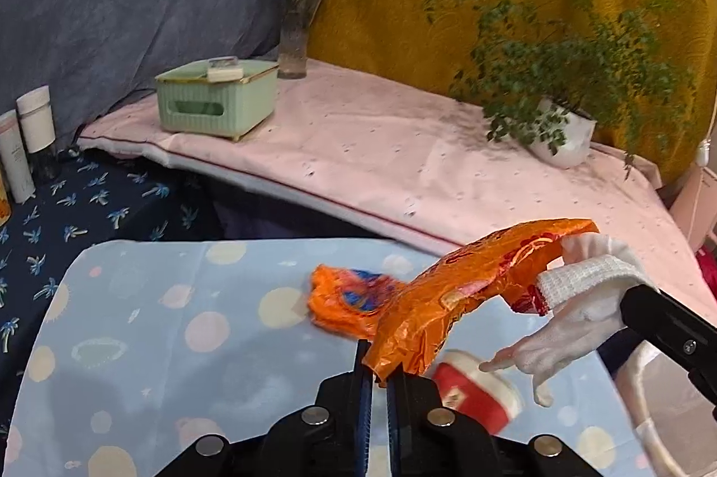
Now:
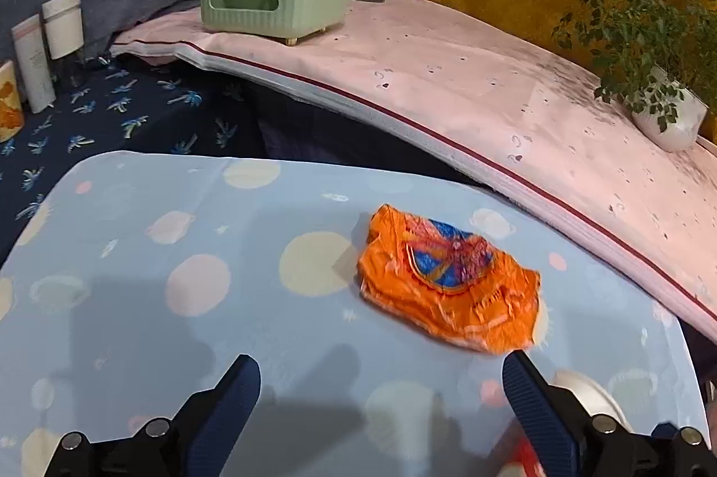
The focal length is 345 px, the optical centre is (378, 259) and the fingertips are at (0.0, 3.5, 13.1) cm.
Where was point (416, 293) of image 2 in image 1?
[347, 317]
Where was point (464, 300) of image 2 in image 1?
[378, 317]
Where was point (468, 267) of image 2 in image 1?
[379, 296]
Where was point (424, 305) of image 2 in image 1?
[353, 323]
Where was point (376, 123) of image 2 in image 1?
[306, 204]
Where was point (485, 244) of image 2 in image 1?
[390, 280]
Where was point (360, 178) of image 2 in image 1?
[301, 247]
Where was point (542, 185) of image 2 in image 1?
[431, 231]
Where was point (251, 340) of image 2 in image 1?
[251, 362]
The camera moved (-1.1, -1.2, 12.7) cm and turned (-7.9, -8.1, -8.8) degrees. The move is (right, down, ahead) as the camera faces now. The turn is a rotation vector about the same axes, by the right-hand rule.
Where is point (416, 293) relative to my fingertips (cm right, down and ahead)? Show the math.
Match in image 1: (347, 317)
Lens distortion: small
With the camera's turn undone = (347, 317) rotated by (7.9, 8.1, 8.8) degrees = (391, 267)
Shift in y = 267 - 293 = -26 px
Pixels from centre = 267 - 259 = 8 px
Depth = (focal length * move down - pixels from centre * move ahead) / shift = (345 * (-1.2) - 8 * 12.7) / (-26) = (-414 - 101.6) / (-26) = -515.6 / (-26) = 19.8 cm
Right of the camera = (x - centre x) * depth / focal length = (416 - 378) * 19.8 / 345 = 2.2 cm
Down from the camera = (y - centre y) * depth / focal length = (293 - 259) * 19.8 / 345 = 2.0 cm
From the fingertips = (right, down, depth) - fingertips = (2.2, 2.0, 19.8) - (0.0, 3.5, 13.1) = (2.2, -1.5, 6.7) cm
Is that point where the fingertips would close? no
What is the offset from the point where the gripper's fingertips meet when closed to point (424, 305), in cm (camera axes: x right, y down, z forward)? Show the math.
Match in image 1: (353, 323)
Lens distortion: small
With the camera's turn undone = (353, 323) rotated by (7.9, 8.1, 8.8) degrees = (396, 274)
Shift in y = 274 - 305 = -31 px
Pixels from centre = 274 - 259 = 15 px
Depth = (focal length * move down - pixels from centre * move ahead) / shift = (345 * (-1.2) - 15 * 12.7) / (-31) = (-414 - 190.5) / (-31) = -604.5 / (-31) = 19.5 cm
Right of the camera = (x - centre x) * depth / focal length = (424 - 378) * 19.5 / 345 = 2.6 cm
Down from the camera = (y - centre y) * depth / focal length = (305 - 259) * 19.5 / 345 = 2.6 cm
From the fingertips = (right, down, depth) - fingertips = (2.6, 2.6, 19.5) - (0.0, 3.5, 13.1) = (2.6, -0.9, 6.4) cm
Is that point where the fingertips would close? no
